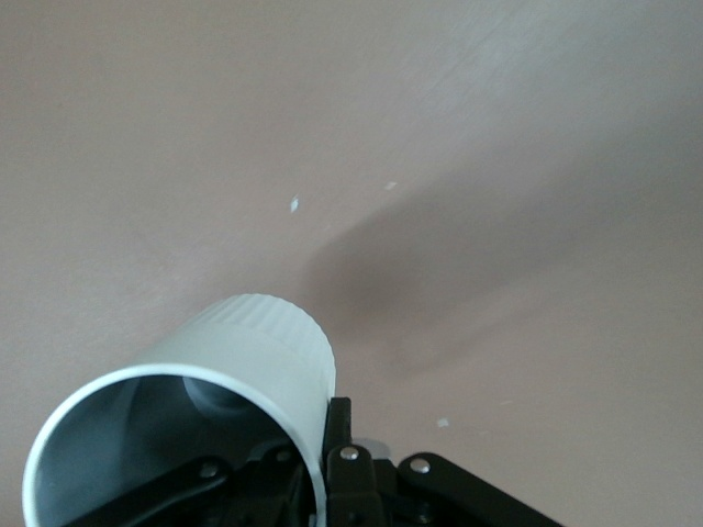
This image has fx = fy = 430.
From the camera, how far is the point at <127, 412>? Roughly is fine.
Answer:
150 mm.
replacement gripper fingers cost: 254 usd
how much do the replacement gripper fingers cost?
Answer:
254 usd
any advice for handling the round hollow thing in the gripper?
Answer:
keep a steady but gentle grip on its wall so it doesn't slip or get squashed.
From where the camera is, is the point at <147, 403> the more distant one compared to the point at <241, 235>? Answer yes or no.
Answer:
no
Given 150 mm, is the point at <364, 123> nearer the camera than that? Answer yes or no.
Answer:
no
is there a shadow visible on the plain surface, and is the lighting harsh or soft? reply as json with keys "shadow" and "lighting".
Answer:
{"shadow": true, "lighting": "soft"}
I'd like the distance from the camera to the cup at <221, 374>. Roughly is fine.
Answer:
106 mm from the camera.
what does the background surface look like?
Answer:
it's a plain beige-grey surface with a few small pale specks on it.
